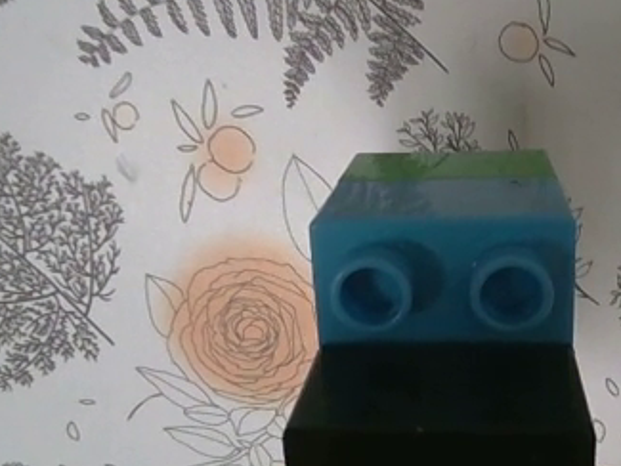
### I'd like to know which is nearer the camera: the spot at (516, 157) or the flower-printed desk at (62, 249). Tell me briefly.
Looks like the spot at (516, 157).

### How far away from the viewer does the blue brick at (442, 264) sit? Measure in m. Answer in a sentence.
The depth is 0.09m.

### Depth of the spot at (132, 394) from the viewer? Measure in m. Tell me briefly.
0.19m from the camera.

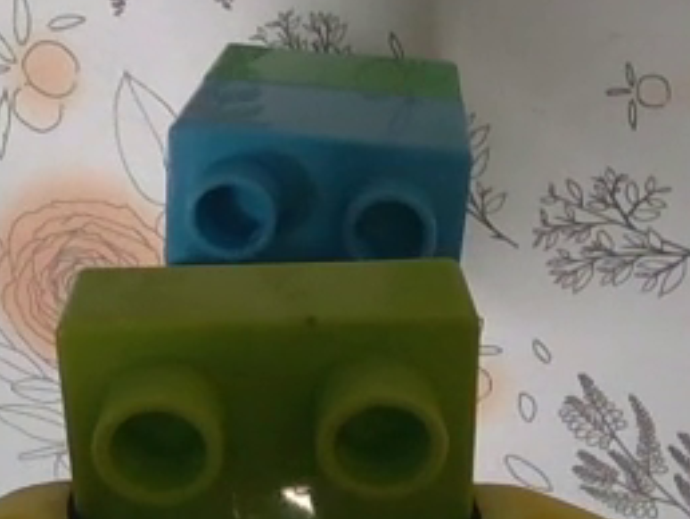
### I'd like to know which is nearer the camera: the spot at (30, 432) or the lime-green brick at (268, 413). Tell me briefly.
Looks like the lime-green brick at (268, 413).

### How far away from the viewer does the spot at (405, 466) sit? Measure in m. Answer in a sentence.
The depth is 0.08m.

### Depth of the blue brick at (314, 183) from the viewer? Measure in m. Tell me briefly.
0.11m from the camera.

